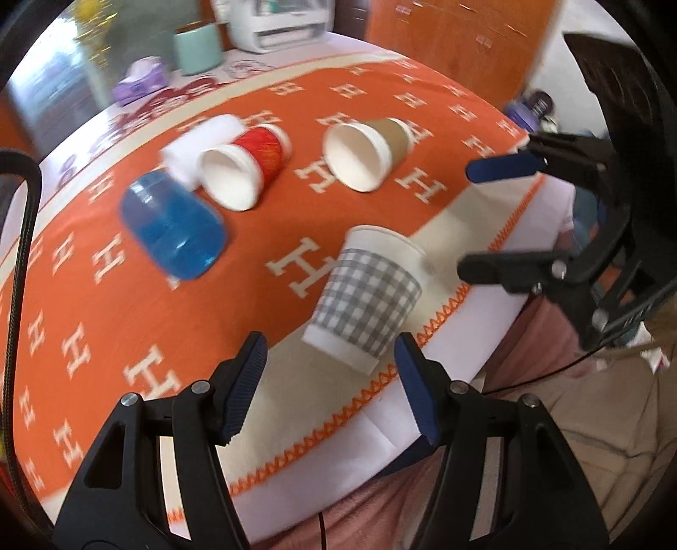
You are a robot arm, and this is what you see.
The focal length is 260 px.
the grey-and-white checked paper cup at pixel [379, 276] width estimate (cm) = 5.9
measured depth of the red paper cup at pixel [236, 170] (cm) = 22.5
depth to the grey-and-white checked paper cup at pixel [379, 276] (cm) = 16.2
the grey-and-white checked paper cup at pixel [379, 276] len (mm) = 89
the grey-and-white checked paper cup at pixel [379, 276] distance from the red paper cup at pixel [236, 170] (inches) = 6.6
